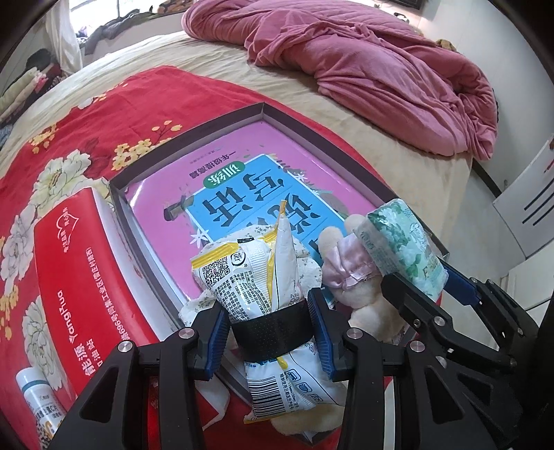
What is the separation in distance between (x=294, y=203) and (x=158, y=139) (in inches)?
8.60

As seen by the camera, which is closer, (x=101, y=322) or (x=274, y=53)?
(x=101, y=322)

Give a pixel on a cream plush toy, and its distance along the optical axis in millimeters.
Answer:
(346, 270), 149 millimeters

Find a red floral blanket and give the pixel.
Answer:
(104, 114)

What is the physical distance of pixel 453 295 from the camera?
0.383 ft

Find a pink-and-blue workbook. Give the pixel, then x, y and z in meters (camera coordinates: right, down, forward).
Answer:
[242, 194], at (-0.031, -0.043, 0.213)

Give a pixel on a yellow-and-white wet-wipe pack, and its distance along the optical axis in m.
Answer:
(256, 277), 0.095 m

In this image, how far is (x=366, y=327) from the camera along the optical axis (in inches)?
5.18

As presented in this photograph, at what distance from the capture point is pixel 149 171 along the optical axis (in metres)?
0.21

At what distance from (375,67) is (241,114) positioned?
10.50 inches

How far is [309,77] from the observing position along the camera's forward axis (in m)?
0.40

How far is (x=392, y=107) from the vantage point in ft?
0.91

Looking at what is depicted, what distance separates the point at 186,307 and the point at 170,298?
27mm

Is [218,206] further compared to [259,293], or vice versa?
[218,206]

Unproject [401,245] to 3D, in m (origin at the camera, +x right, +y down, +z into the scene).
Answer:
(0.080, 0.005, 0.116)

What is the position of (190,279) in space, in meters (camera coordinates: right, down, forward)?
(-0.070, 0.036, 0.170)

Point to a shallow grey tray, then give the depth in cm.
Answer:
(194, 130), 22.0 cm

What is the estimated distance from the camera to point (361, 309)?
140mm

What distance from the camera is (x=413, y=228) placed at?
0.12 metres

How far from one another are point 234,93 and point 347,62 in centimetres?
21.9

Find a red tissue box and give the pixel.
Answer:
(80, 263)

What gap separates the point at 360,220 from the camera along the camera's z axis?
16.3 cm

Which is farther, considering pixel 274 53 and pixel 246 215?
pixel 274 53
